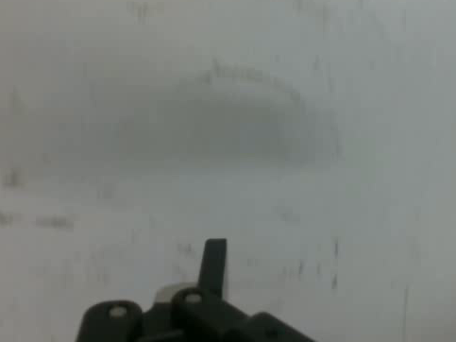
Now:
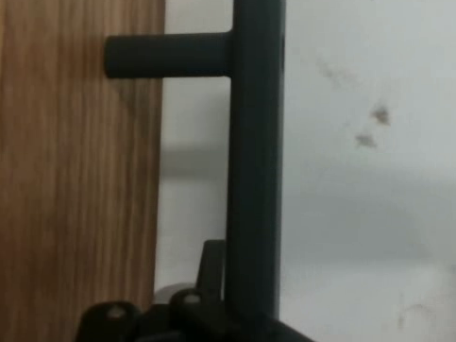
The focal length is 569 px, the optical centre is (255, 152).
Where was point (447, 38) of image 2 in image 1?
out of view
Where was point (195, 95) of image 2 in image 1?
out of view
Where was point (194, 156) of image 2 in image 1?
out of view
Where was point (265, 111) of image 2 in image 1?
out of view
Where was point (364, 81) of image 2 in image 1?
out of view
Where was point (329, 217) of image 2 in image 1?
out of view
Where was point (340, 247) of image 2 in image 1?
out of view
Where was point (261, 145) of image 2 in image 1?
out of view
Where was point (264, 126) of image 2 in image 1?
out of view
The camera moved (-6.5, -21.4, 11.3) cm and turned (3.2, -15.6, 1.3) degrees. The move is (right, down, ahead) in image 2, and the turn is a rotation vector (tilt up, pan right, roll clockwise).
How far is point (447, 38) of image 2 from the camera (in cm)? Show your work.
Match in image 1: out of view, so can't triangulate
Depth ≈ 23.0 cm
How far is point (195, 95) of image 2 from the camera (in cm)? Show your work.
Match in image 1: out of view, so can't triangulate
Depth ≈ 24.6 cm
